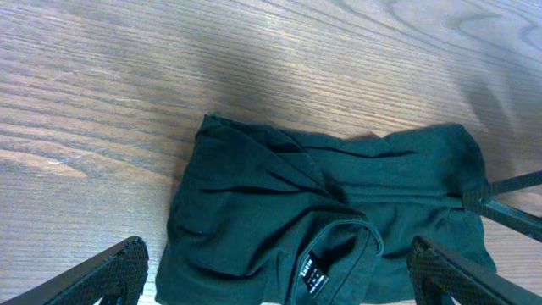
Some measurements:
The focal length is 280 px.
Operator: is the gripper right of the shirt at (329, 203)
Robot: Nope.
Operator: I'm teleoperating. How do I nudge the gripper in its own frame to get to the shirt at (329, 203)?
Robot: Right 5.0 centimetres, then down 7.2 centimetres, then forward 12.4 centimetres.
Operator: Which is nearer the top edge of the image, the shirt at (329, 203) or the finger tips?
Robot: The shirt at (329, 203).
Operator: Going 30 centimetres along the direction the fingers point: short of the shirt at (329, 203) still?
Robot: Nope.
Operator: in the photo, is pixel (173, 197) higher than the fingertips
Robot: Yep.
